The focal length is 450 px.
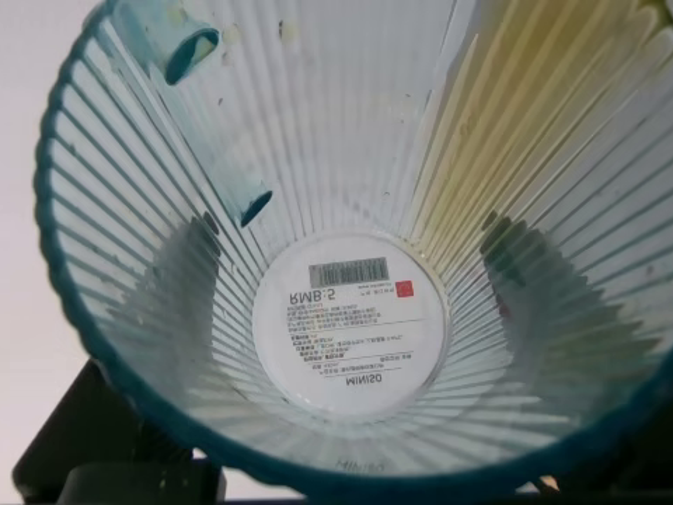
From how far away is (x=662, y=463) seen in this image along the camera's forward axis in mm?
69

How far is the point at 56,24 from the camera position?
0.794 ft

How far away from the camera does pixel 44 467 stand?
63mm

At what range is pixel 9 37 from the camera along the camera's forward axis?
0.794 ft

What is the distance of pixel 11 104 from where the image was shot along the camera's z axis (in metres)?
0.243

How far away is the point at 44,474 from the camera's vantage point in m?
0.062
